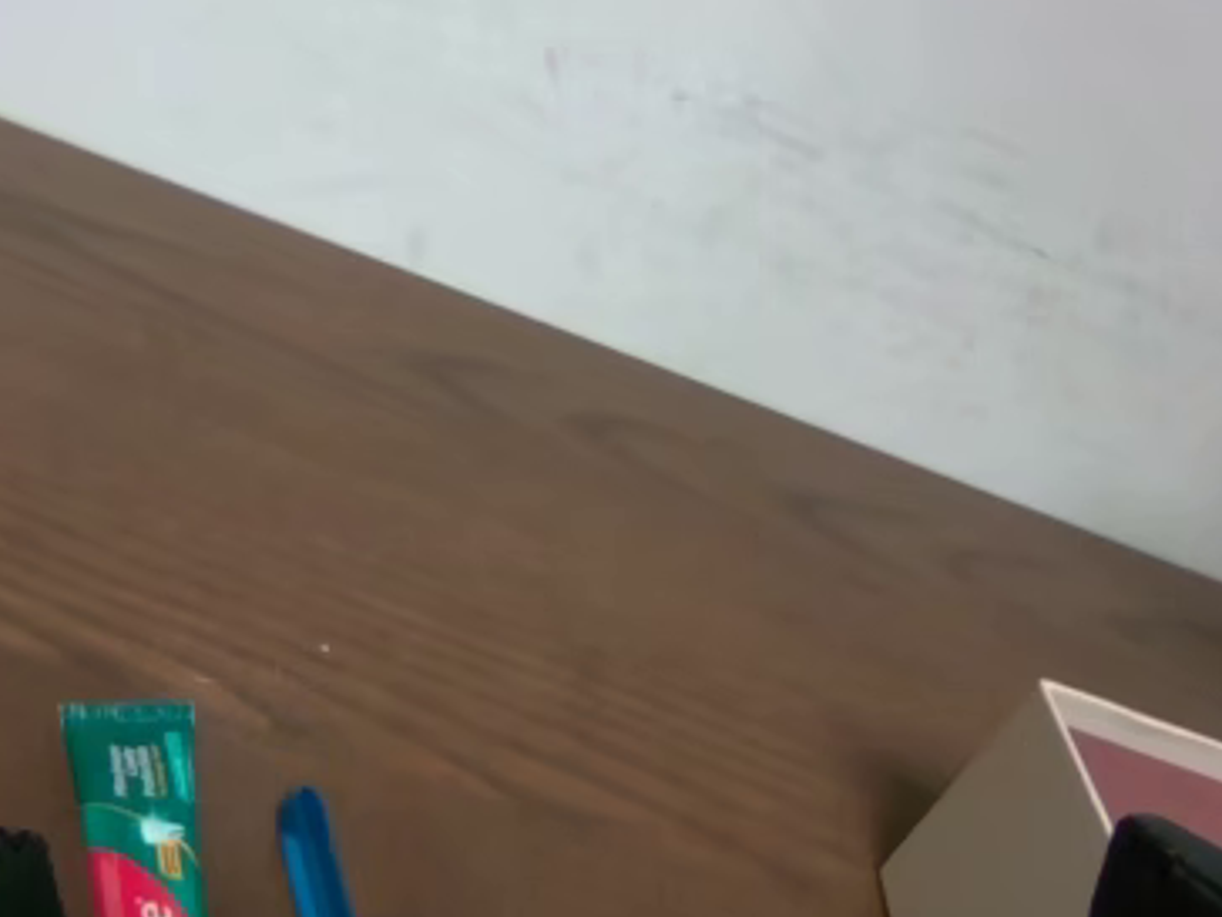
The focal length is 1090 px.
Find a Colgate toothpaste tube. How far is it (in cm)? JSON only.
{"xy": [129, 740], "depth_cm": 28.3}
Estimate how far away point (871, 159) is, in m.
0.566
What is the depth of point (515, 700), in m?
0.366
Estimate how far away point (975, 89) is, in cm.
54.6
